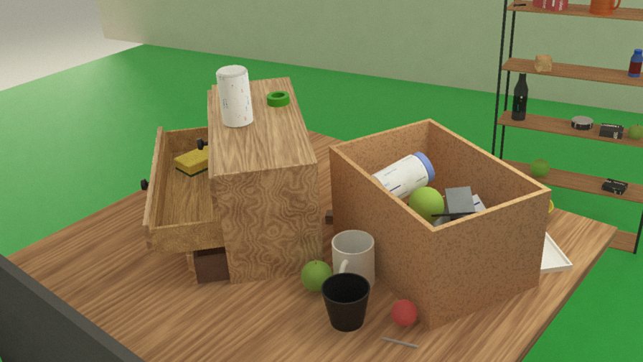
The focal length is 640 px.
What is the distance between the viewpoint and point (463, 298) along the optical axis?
3.882ft

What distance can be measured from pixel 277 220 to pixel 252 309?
18.1cm

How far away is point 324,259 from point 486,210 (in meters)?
0.408

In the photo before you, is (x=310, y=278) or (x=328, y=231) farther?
(x=328, y=231)

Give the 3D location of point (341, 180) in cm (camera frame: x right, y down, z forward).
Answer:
(4.3, -0.1, 135.7)

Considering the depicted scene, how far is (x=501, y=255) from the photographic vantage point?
1.180 meters

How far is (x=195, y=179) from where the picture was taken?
5.052 feet

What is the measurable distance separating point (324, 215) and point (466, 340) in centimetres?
50.5

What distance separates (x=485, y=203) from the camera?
134.4cm

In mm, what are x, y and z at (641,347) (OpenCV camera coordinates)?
(1150, 596, 2307)

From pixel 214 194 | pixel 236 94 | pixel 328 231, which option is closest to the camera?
pixel 214 194

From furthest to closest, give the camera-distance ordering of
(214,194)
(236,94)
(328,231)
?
(328,231) → (236,94) → (214,194)

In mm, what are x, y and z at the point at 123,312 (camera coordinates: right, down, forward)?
(-394, 260, 1276)

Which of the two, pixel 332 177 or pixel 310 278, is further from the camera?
pixel 332 177

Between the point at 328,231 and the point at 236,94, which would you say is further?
the point at 328,231

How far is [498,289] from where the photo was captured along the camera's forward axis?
4.005 ft

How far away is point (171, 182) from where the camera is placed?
5.044ft

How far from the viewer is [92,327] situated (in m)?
1.048

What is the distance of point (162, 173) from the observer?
1.473 metres

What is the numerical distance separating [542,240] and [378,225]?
0.310 m

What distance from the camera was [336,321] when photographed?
1179 millimetres

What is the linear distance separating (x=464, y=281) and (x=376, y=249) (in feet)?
0.662

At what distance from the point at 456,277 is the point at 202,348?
477 millimetres
